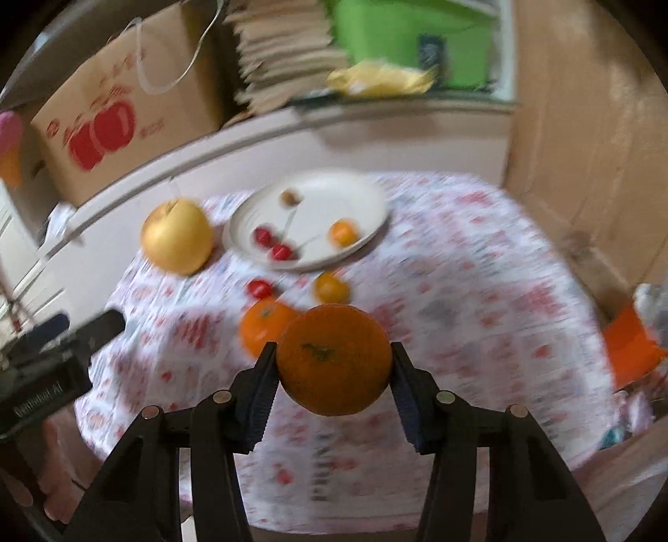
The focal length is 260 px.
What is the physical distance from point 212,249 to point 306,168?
0.252m

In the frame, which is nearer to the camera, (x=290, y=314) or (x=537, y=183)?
(x=290, y=314)

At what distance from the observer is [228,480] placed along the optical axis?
44 millimetres

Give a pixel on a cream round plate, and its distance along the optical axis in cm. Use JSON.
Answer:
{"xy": [334, 199], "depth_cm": 32.6}

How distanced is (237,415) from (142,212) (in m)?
0.487

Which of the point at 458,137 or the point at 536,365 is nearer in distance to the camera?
the point at 536,365

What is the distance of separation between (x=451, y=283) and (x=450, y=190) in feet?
0.582

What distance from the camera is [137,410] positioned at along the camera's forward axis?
0.165m

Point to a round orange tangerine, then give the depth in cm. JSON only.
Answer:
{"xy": [334, 360], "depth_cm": 9.3}

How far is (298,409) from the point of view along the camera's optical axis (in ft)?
0.546

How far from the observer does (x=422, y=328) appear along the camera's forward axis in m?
0.193

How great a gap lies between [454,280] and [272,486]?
8.79 inches

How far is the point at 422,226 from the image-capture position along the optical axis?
0.274m

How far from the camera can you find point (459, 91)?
421mm

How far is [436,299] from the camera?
0.209 m

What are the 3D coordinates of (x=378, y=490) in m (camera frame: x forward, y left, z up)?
(0.117, -0.027, -0.129)

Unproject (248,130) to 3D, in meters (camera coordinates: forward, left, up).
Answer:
(0.362, 0.144, 0.256)

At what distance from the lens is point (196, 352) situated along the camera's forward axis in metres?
0.203

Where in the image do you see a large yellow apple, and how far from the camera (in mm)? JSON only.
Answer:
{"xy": [177, 235], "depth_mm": 229}

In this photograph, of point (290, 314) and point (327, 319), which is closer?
point (327, 319)
